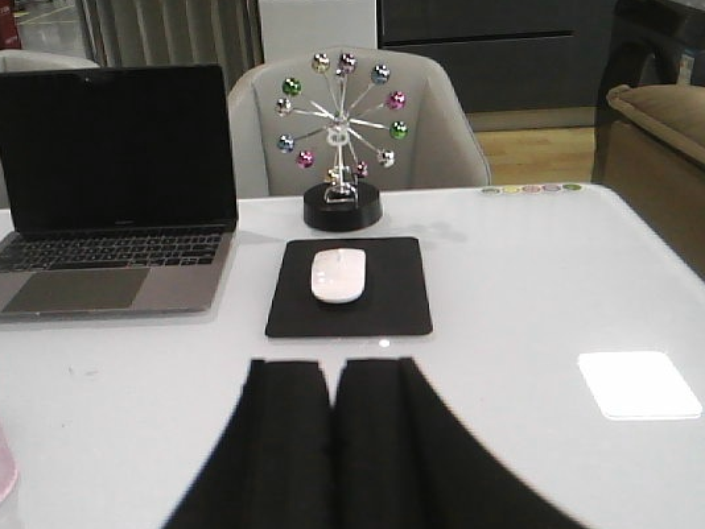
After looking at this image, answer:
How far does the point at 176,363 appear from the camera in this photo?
0.604m

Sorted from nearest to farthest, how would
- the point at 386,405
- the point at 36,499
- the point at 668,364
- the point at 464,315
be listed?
1. the point at 386,405
2. the point at 36,499
3. the point at 668,364
4. the point at 464,315

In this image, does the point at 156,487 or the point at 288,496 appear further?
the point at 156,487

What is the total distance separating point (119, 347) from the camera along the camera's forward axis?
629 mm

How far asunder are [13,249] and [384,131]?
0.579 m

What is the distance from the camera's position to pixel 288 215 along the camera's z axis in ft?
2.881

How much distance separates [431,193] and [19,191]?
0.554 m

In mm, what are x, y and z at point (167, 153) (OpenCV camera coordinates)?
(-237, -142, 816)

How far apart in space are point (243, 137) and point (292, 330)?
488 mm

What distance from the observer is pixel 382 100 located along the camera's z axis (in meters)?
1.062

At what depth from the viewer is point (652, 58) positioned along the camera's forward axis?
1.868m

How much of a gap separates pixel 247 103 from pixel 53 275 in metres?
0.447

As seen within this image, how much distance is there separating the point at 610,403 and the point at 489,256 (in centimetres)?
25.1

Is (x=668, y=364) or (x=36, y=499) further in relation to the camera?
(x=668, y=364)

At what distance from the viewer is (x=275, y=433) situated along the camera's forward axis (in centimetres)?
9.6

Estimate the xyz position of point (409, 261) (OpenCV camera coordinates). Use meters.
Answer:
(0.066, -0.003, 0.749)

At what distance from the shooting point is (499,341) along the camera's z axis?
0.617 meters

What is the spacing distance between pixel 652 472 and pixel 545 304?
21.8 cm

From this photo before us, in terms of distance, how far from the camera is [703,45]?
1.651m

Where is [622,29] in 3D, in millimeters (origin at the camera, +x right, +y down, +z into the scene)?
(844, -737, 2063)

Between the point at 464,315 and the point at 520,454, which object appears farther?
the point at 464,315

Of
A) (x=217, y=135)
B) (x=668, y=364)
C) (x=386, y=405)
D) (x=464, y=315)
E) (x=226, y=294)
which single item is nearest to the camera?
(x=386, y=405)

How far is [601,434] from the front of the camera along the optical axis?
51.3 cm
